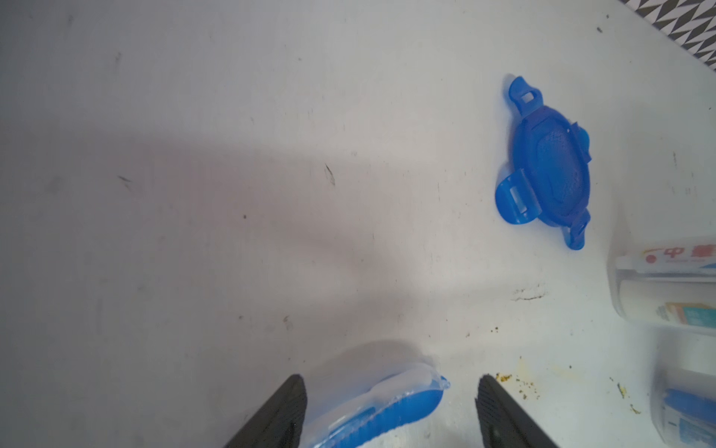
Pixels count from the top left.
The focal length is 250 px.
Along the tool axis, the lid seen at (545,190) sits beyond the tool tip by 5 in.
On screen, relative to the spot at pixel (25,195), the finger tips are lower.
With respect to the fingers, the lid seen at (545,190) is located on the right.
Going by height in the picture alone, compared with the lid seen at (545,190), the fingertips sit lower.
